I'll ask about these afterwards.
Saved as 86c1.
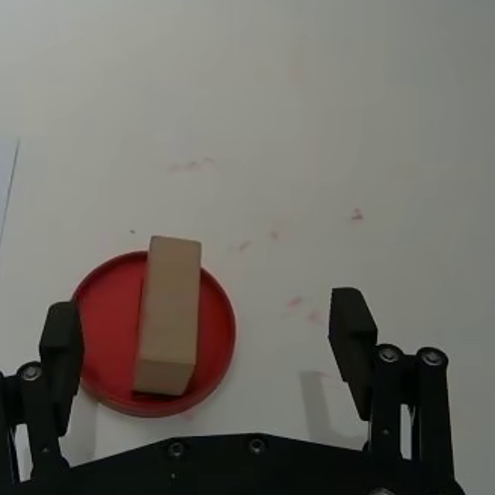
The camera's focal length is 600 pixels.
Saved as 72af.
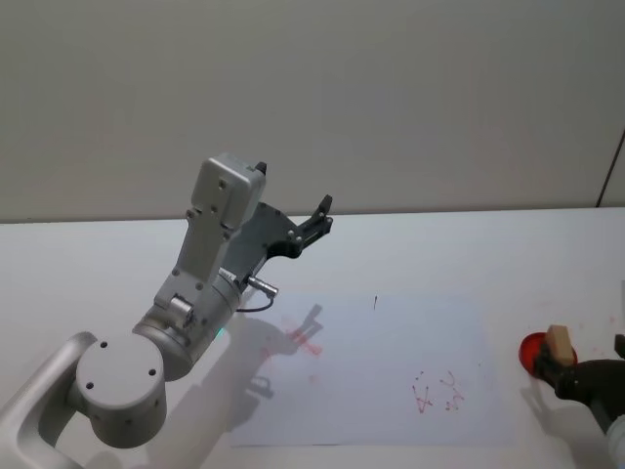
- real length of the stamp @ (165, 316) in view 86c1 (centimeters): 5.3
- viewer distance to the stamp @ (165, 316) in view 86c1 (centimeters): 19.3
